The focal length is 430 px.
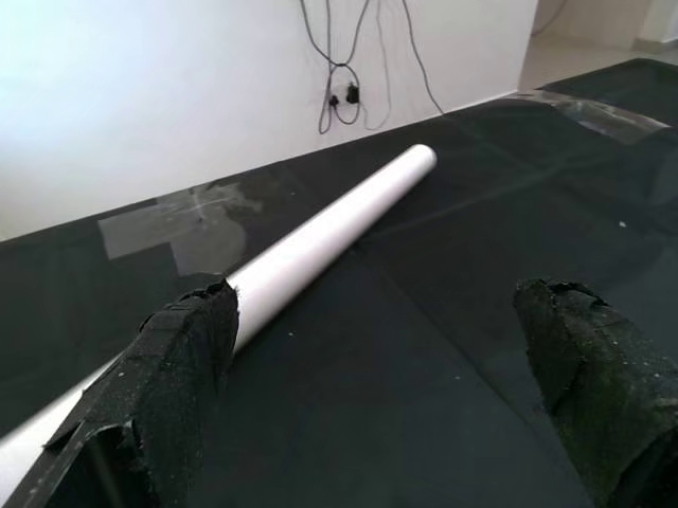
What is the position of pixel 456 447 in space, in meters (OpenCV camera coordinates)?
(0.059, 0.099, 0.216)

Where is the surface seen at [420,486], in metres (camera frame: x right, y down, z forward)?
(0.038, 0.112, 0.203)

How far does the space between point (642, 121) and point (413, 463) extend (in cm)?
45.2

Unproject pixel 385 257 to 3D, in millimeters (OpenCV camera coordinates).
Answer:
(34, 5, 321)

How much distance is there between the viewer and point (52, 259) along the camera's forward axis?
1.112 ft

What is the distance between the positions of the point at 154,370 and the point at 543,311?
0.243 ft

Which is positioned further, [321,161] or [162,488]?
[321,161]

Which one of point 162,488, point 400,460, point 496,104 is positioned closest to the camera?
point 162,488

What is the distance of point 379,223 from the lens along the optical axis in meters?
0.351

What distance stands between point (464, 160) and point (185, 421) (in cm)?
39.4

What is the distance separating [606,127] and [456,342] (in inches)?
13.41

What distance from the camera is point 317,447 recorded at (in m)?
0.220

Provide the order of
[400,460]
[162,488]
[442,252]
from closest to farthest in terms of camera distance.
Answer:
[162,488] < [400,460] < [442,252]

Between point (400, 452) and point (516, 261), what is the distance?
166mm

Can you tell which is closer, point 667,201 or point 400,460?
point 400,460

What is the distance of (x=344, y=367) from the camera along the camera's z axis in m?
0.254

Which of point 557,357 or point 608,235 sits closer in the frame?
point 557,357

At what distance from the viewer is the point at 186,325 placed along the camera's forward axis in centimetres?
7.8

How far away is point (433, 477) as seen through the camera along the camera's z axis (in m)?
0.206

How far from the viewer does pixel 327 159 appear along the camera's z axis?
438mm

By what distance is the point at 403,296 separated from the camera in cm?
29.2

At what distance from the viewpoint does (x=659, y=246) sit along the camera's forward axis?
12.32 inches

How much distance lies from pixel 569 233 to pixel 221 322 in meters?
0.312
